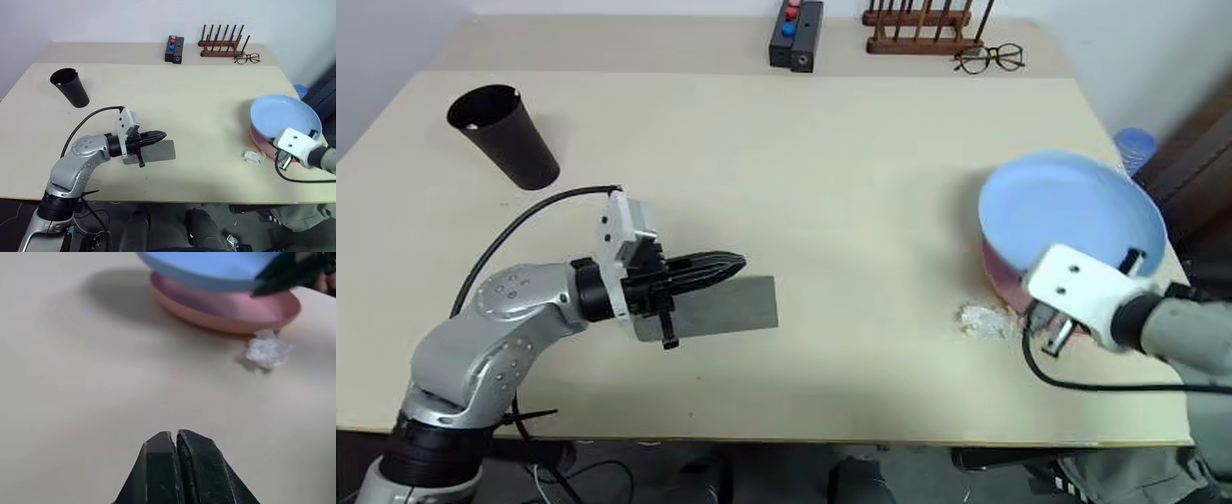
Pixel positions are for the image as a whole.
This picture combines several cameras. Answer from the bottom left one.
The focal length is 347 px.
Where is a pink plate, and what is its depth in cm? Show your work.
Location: (230, 306)
Opposite edges: (155, 297), (295, 318)
Size in pixels = sqrt((295 - 155)^2 + (318 - 297)^2) = 142 px
Real size: about 15.3 cm
Distance from the camera = focal length * real size / size in pixels = 347 * 15.3 / 142 = 37.4 cm
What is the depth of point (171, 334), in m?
0.360
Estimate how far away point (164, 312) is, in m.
0.397
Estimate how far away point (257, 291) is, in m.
0.346
